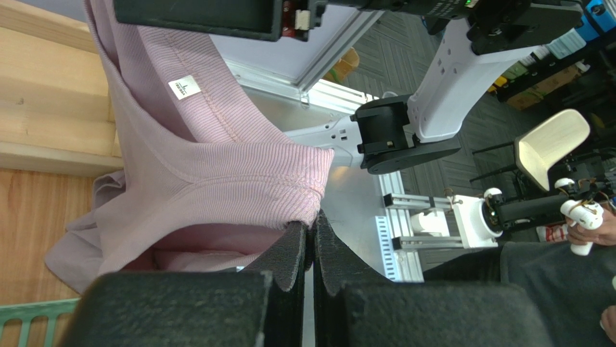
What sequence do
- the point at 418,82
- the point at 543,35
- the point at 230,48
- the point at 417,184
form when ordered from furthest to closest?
the point at 418,82, the point at 417,184, the point at 230,48, the point at 543,35

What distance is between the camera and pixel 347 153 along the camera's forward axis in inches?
16.28

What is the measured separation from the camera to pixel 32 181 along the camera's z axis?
0.42 metres

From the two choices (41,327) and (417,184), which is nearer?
(41,327)

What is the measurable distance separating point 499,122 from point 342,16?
11.415ft

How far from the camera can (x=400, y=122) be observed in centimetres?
42.3

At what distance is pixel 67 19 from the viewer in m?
0.48

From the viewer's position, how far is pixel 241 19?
0.525ft

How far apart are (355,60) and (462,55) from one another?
72.02 inches

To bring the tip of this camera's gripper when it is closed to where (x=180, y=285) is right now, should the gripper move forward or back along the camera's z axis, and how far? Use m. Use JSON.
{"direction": "back", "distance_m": 0.116}

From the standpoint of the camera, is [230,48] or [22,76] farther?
[230,48]

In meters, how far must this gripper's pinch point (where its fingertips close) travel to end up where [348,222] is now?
0.57

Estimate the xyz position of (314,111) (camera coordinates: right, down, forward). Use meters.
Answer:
(0.006, -0.162, 0.780)

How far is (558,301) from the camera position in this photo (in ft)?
2.46

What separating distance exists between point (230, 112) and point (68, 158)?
1.200 ft

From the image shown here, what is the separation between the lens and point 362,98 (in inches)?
35.35

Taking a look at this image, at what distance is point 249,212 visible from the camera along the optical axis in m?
0.14

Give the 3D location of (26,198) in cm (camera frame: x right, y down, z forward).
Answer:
(-38.4, 2.9, 41.5)

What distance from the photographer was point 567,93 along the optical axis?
3550mm

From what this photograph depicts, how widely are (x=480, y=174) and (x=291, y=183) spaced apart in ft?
10.04

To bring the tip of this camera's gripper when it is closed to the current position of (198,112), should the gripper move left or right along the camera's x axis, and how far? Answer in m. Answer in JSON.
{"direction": "left", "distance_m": 0.061}

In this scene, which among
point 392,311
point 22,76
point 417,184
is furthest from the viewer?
point 417,184

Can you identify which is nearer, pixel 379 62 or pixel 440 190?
pixel 440 190

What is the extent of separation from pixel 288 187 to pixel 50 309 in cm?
43.4

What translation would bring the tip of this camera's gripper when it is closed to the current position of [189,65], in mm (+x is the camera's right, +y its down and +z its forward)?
(-69, -82, 27)

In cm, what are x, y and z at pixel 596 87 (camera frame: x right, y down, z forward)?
(309.6, -96.3, 336.3)

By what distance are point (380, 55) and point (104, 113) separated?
8.133ft
